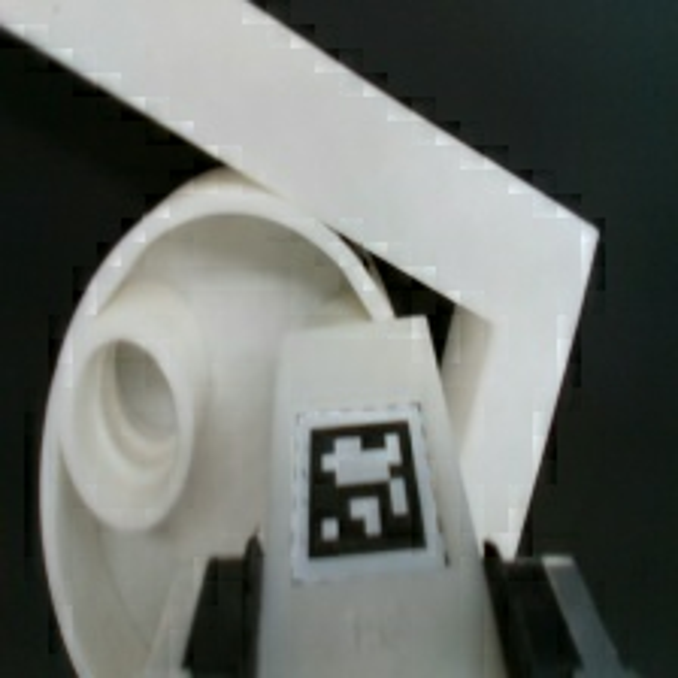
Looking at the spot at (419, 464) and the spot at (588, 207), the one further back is the spot at (588, 207).
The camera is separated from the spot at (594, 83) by 14 centimeters.
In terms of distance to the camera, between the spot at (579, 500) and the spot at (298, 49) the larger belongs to the spot at (579, 500).
